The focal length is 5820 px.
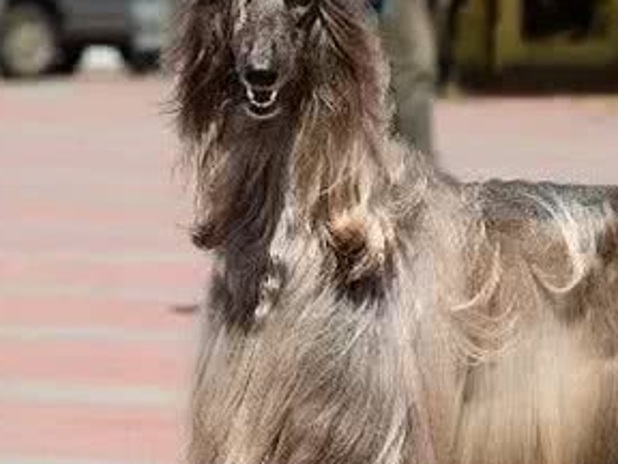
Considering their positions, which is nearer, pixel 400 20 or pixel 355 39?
pixel 355 39

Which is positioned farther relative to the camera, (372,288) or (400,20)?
(400,20)

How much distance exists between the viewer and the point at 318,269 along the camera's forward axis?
909 centimetres

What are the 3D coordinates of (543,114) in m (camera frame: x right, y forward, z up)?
(1.78, 43.94, 0.88)

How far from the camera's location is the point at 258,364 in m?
9.12

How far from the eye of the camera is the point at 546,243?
9508 mm

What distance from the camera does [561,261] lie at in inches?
374

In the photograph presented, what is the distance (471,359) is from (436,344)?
0.32 ft

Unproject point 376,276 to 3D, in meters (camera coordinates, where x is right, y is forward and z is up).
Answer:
(0.11, 9.12, -0.07)

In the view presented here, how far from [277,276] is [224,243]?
0.14m

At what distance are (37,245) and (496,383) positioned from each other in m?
17.4

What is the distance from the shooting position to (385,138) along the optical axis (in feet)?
30.1

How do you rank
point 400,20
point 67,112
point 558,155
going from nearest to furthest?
point 400,20, point 558,155, point 67,112

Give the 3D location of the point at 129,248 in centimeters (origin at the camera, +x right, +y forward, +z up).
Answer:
(-81, 2634, -7)

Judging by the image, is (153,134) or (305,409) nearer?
(305,409)

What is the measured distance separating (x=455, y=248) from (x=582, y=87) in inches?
1600

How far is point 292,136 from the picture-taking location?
9044mm

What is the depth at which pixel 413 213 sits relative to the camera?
30.5 ft

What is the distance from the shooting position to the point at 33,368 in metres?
19.5

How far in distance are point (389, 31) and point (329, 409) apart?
906cm

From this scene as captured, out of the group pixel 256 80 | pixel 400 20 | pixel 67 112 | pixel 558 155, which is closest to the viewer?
pixel 256 80

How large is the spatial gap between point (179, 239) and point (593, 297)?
1758 centimetres

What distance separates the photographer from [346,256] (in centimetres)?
908
